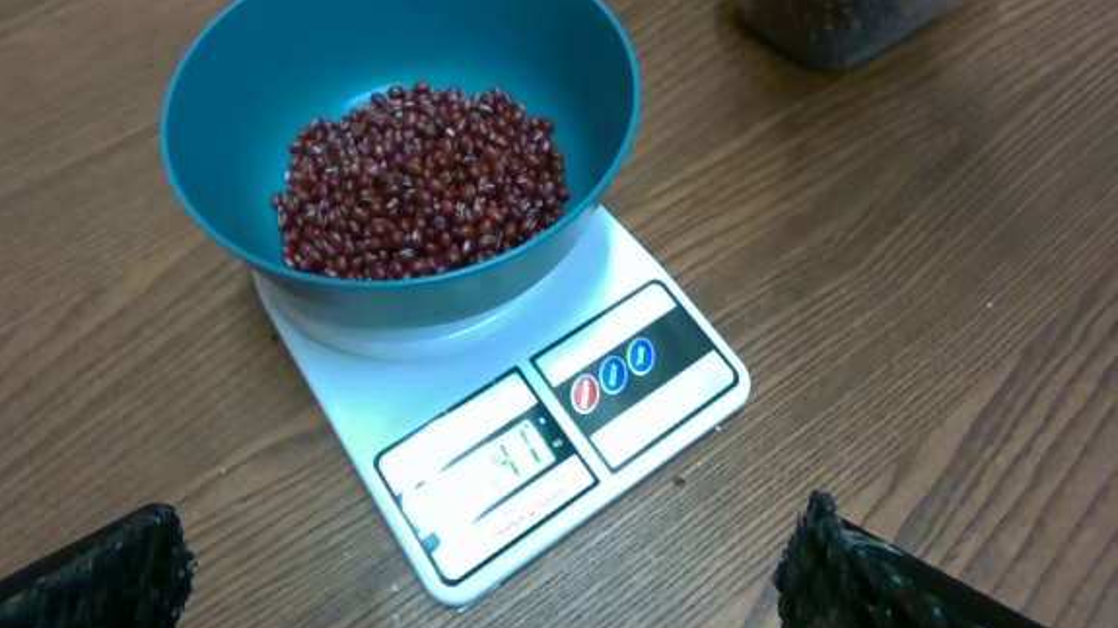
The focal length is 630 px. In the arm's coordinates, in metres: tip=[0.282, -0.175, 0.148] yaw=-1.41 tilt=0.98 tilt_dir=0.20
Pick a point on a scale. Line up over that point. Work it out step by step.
Scale: at (506, 413)
Going straight down, the gripper lands at: (512, 626)
Offset right in the picture: about -0.002 m
Offset up in the picture: about 0.075 m
Picture right, in the arm's axes = (cos(yaw), sin(yaw)) = (cos(-1.41), sin(-1.41)) = (0.160, -0.987)
Picture up, in the arm's axes = (-sin(yaw), cos(yaw)) = (0.987, 0.160)
Move = offset right * picture right + offset up * picture up = -0.002 * (0.160, -0.987) + 0.075 * (0.987, 0.160) = (0.074, 0.014) m
Target = tip + move = (0.282, -0.175) + (0.074, 0.014) = (0.356, -0.161) m
Length of the move = sqrt(0.074^2 + 0.014^2) = 0.075 m
Lined up to begin with (within 0.02 m)? 0.075 >= 0.02, so no
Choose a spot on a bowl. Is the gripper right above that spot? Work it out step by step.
Bowl: at (343, 32)
Going straight down, the gripper lands at: (512, 626)
Offset right in the picture: about -0.072 m
Offset up in the picture: about 0.229 m
Picture right, in the arm's axes = (cos(yaw), sin(yaw)) = (cos(-1.41), sin(-1.41)) = (0.160, -0.987)
Picture up, in the arm's axes = (-sin(yaw), cos(yaw)) = (0.987, 0.160)
Move = offset right * picture right + offset up * picture up = -0.072 * (0.160, -0.987) + 0.229 * (0.987, 0.160) = (0.215, 0.108) m
Target = tip + move = (0.282, -0.175) + (0.215, 0.108) = (0.497, -0.067) m
Length of the move = sqrt(0.215^2 + 0.108^2) = 0.241 m
Lined up (within 0.02 m)? 0.241 >= 0.02, so no
